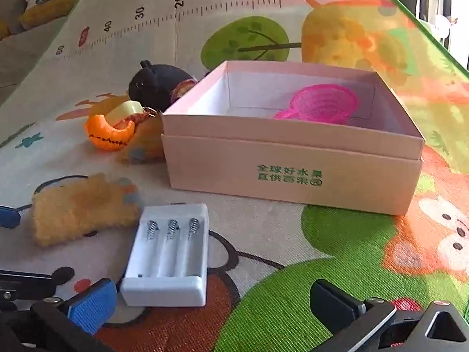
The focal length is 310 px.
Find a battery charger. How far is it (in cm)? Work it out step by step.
Pixel: (170, 256)
Edge pixels: (130, 253), (207, 256)
Size in pixels = √((207 - 130)² + (256 - 253)²) = 77 px
Real size ≈ 4.9 cm
Depth = focal length × real size / size in pixels = 310 × 4.9 / 77 = 19.7 cm
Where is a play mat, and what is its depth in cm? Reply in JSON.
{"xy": [289, 293], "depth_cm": 17.2}
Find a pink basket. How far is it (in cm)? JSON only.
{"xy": [323, 103], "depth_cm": 32.8}
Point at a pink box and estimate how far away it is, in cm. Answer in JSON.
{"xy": [293, 175], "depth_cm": 21.7}
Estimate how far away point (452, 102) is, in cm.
32.4
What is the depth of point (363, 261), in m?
0.183
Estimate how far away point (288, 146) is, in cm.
20.3
